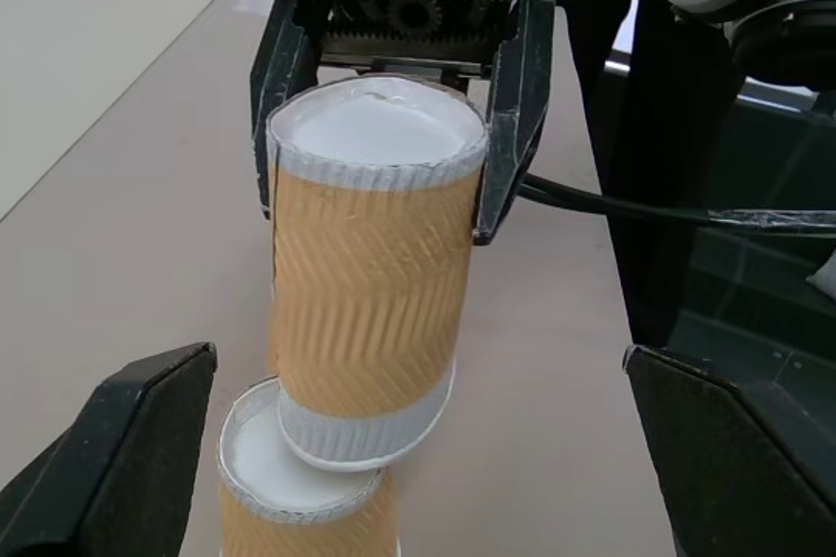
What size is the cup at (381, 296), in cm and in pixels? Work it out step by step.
True size ≈ 9.7 cm
Edges: (376, 76), (385, 464)
Size in the image = √((385 - 376)² + (464 - 76)²) = 388 px
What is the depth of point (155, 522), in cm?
7.5
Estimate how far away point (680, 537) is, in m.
0.084
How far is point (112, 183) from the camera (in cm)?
40.6
